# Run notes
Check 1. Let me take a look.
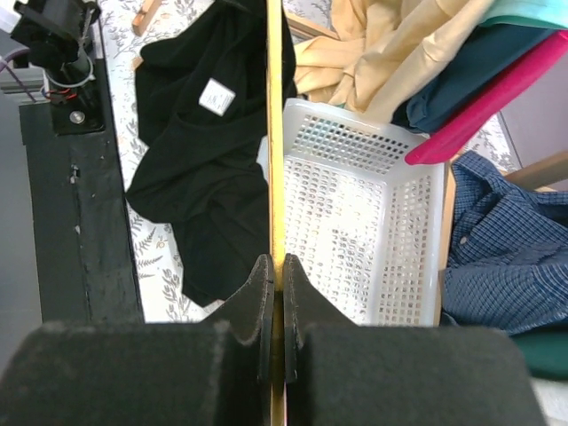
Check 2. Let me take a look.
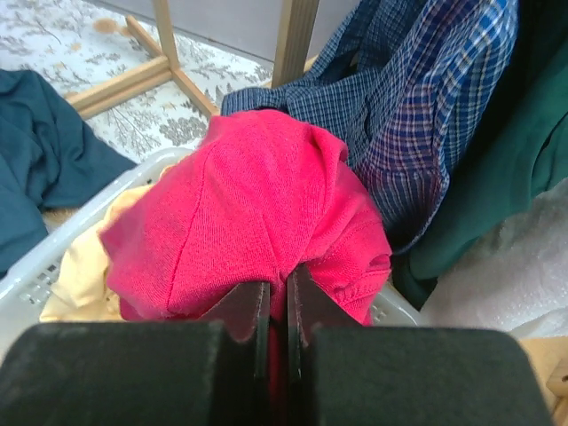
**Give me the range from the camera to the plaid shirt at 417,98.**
5.4 inches.

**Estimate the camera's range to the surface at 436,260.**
11.2 inches.

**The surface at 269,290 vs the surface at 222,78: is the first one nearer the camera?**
Yep.

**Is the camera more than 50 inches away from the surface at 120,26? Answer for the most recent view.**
Nope.

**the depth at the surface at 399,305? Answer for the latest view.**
13.2 inches.

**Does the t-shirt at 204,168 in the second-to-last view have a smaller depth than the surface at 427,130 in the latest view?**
Nope.

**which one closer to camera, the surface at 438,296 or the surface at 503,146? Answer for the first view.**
The surface at 438,296.

